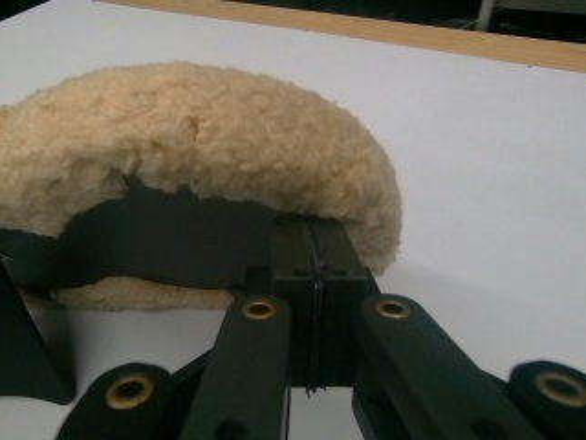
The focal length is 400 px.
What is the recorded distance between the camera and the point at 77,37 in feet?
1.38

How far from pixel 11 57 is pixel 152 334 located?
381 millimetres

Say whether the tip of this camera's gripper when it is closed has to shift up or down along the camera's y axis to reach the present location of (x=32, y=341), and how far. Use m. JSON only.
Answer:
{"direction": "down", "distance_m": 0.038}

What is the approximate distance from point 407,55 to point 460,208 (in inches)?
7.40

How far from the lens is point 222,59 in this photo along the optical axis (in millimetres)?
366

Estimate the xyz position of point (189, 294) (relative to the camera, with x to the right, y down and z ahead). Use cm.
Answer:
(-4.8, 3.4, 18.0)

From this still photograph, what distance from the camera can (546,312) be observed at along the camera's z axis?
0.18 metres

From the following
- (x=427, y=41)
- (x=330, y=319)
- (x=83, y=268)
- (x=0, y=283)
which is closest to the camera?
(x=330, y=319)

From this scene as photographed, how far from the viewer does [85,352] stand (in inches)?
6.75

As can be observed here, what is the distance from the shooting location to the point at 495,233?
0.21 meters

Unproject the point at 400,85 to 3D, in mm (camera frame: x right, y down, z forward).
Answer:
(85, -107, 322)

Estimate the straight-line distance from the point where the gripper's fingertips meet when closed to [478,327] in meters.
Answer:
0.11

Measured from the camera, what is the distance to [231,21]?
0.43 m

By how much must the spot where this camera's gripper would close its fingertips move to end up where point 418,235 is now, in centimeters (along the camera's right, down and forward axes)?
(6.4, 0.0, 10.2)

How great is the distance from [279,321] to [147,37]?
16.82 inches

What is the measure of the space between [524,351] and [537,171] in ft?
0.41

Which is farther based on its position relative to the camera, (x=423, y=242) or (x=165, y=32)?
(x=165, y=32)

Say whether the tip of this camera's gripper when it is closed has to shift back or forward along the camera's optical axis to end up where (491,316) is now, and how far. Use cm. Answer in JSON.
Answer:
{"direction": "forward", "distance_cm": 6.9}

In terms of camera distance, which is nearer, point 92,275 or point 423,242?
point 92,275

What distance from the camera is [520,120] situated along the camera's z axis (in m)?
0.28

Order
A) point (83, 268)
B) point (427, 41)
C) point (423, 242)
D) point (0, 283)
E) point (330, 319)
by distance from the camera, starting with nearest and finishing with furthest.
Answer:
1. point (330, 319)
2. point (0, 283)
3. point (83, 268)
4. point (423, 242)
5. point (427, 41)

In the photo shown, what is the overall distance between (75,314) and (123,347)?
3.3 centimetres

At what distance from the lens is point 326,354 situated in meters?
0.08

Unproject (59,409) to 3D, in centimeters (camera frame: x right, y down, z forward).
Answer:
(-9.6, 7.8, 15.6)

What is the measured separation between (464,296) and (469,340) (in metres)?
0.02

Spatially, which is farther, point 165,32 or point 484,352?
point 165,32

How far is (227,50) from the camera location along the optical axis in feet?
1.25
